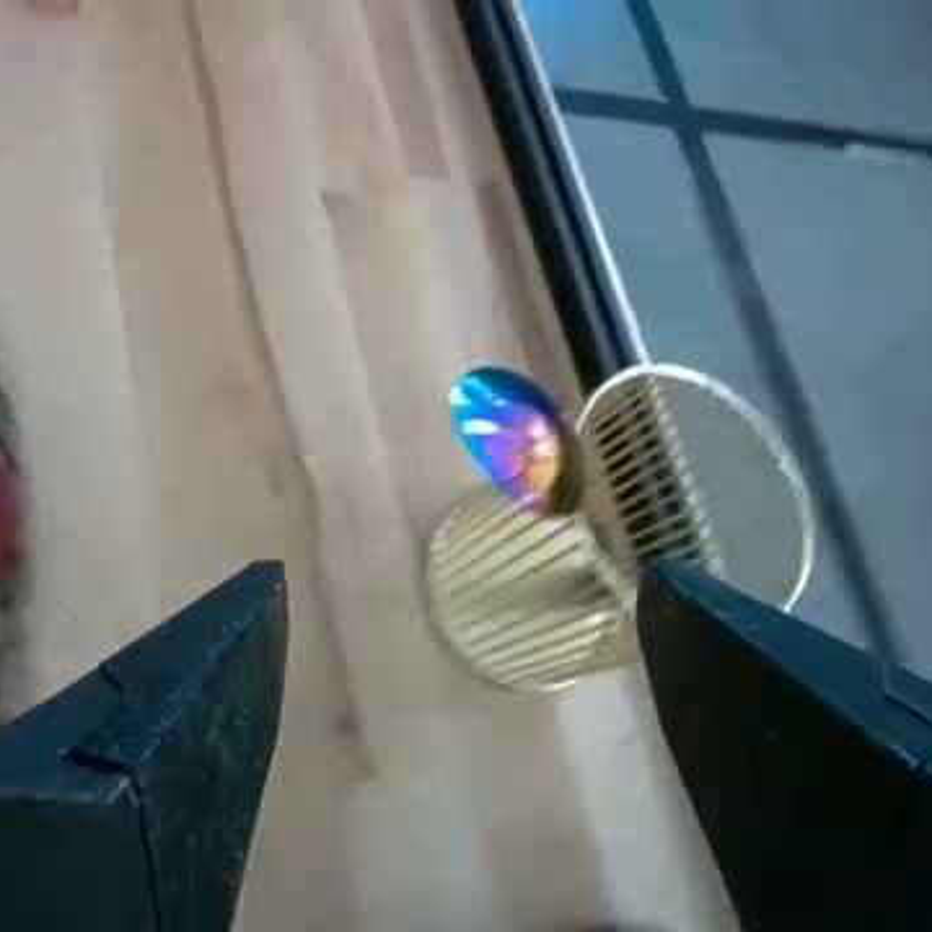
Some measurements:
[request] Please identify which of the iridescent spoon and the pale slatted round holder at pixel x=695, y=490 is closest to the gripper fingertips.
[reply] The iridescent spoon
